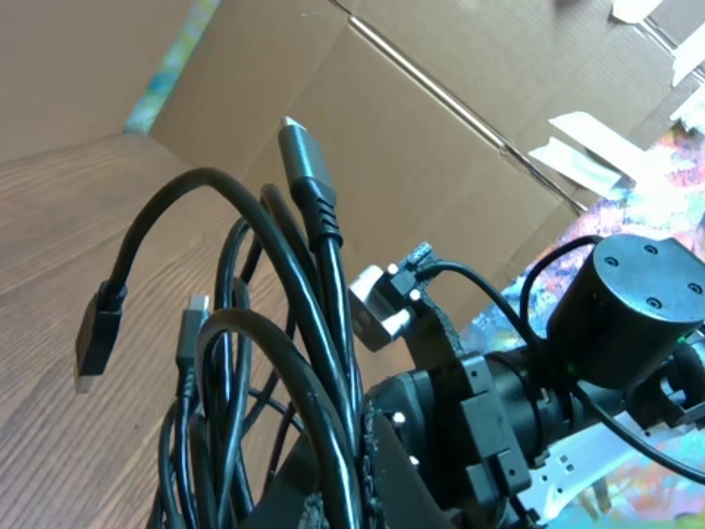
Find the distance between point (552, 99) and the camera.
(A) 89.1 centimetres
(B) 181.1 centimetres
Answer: A
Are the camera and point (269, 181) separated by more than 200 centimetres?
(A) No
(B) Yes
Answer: A
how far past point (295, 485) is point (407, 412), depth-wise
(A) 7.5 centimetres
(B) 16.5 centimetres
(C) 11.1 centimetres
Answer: B
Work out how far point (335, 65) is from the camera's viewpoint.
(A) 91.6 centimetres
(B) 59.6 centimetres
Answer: A
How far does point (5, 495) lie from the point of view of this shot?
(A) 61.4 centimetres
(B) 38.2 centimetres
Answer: B
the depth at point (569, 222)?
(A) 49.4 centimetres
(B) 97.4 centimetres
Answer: B
